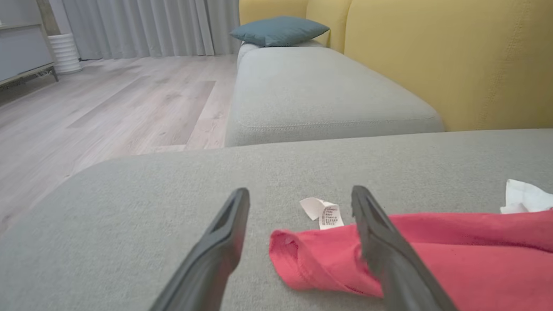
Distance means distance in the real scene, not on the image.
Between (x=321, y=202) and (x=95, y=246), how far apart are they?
23.2 centimetres

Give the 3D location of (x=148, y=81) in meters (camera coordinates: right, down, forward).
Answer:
(-1.140, -0.662, 2.447)

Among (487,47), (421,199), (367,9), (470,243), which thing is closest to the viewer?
(470,243)

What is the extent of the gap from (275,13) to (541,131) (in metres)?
2.61

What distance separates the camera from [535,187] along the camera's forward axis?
0.28 metres

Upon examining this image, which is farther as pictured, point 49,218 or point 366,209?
point 49,218

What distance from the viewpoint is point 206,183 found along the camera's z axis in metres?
0.34

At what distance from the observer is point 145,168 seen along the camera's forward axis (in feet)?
1.31

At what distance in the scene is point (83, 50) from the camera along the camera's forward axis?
3.50 metres

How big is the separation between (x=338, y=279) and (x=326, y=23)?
6.461 ft

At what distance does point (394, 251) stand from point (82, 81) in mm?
3118

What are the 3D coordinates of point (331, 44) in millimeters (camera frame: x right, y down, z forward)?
(367, -736, 1739)

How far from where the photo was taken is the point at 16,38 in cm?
214.3

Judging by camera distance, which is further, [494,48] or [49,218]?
[494,48]

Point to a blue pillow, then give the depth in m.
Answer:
(278, 29), 1.637 m

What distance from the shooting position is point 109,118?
65.13 inches

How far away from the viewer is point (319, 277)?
186 millimetres

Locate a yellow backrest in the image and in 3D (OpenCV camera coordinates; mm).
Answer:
(479, 44), at (479, -264, 576)

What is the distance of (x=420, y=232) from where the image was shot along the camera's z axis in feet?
0.72
